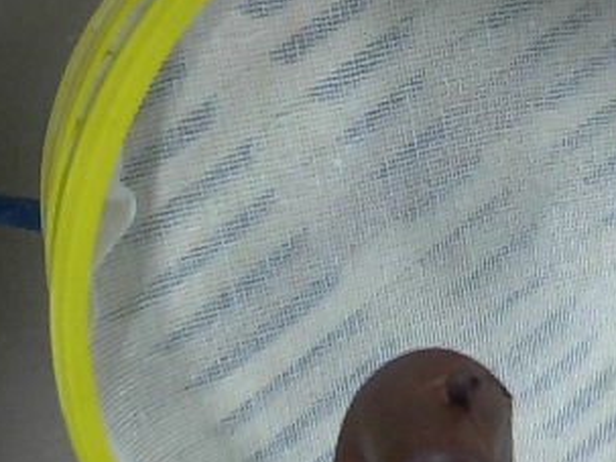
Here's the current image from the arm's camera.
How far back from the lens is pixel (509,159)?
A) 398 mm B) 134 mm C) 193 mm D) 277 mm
D) 277 mm
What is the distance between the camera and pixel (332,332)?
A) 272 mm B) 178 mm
A) 272 mm
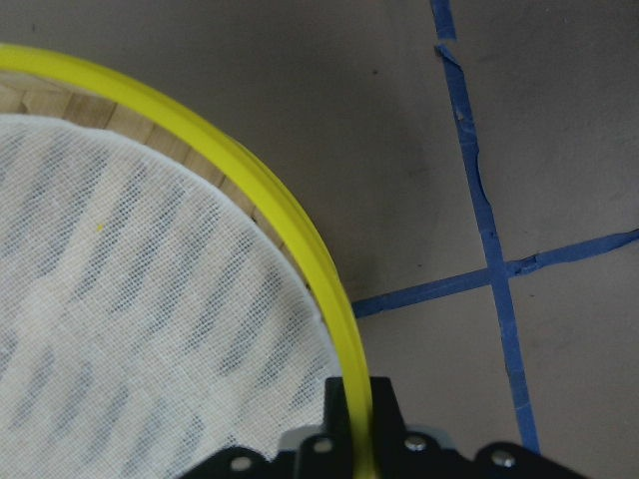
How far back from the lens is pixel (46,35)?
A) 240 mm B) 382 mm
A) 240 mm
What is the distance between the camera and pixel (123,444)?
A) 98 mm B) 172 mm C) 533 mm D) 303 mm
B) 172 mm
